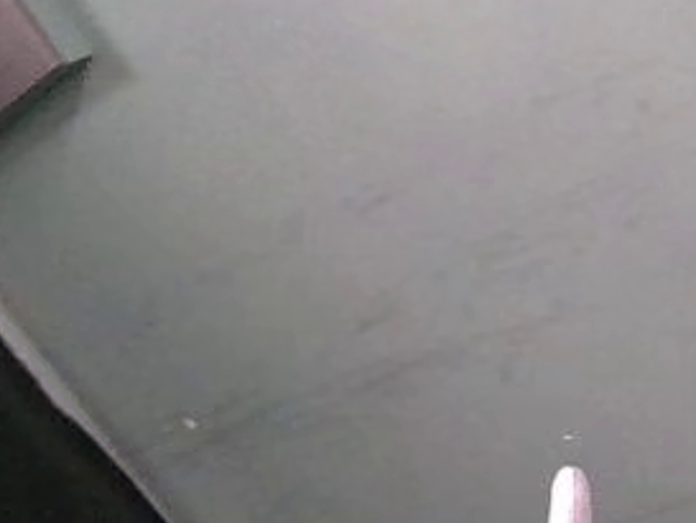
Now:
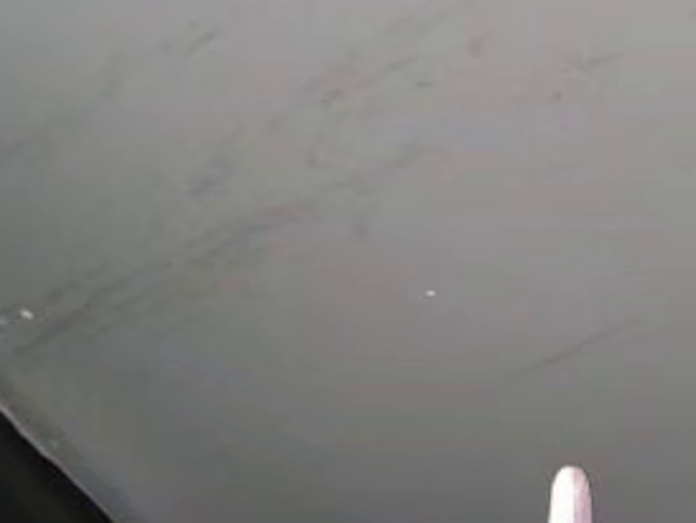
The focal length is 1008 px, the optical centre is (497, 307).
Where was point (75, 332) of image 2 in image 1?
[232, 445]
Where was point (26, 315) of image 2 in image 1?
[189, 424]
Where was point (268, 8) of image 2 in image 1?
[443, 178]
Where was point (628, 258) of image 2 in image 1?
out of view
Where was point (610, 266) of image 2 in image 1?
out of view
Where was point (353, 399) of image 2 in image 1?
out of view
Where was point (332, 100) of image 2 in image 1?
[493, 260]
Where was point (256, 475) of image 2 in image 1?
out of view
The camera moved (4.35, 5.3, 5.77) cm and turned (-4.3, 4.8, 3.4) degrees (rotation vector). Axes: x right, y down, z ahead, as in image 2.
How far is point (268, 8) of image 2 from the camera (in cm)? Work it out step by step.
Same point in image 1: (443, 178)
Lens distortion: small
Corrected for the turn = (443, 178) rotated by (4.3, -4.8, -3.4) degrees = (346, 105)
Shift in y = 105 - 8 = 97 px
Pixels from centre = 105 - 307 = -202 px
Depth = (focal length * move down - pixels from centre * move ahead) / shift = (1008 * 5.3 - (-202) * 5.77) / 97 = (5342.4 - (-1165.54)) / 97 = 6507.94 / 97 = 67.1 cm
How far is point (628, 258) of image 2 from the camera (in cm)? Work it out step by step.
Same point in image 1: out of view, so can't triangulate
Estimated depth ~ 71.1 cm
